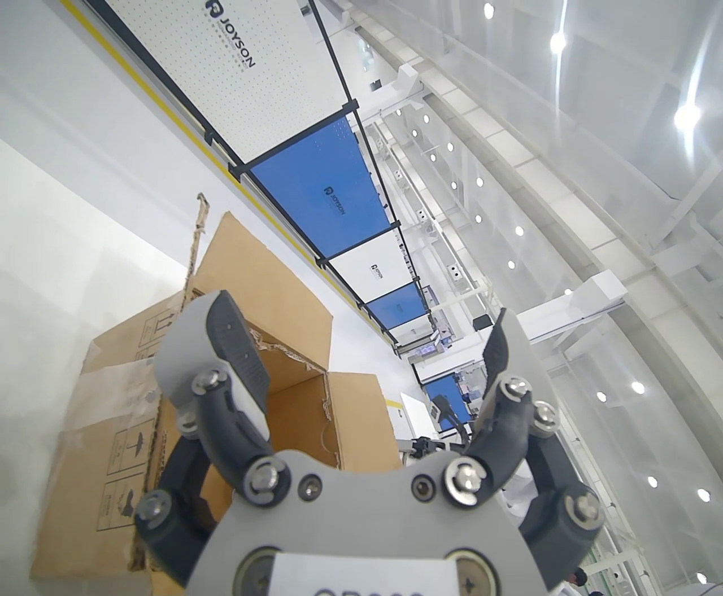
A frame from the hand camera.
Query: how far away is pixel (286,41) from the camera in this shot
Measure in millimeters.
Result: 1647
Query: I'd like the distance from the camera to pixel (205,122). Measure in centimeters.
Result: 190.7
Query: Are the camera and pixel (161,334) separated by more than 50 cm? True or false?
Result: false
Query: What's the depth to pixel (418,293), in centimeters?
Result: 483.3
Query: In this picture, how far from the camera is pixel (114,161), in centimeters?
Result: 118.0
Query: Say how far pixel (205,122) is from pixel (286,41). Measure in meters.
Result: 0.807
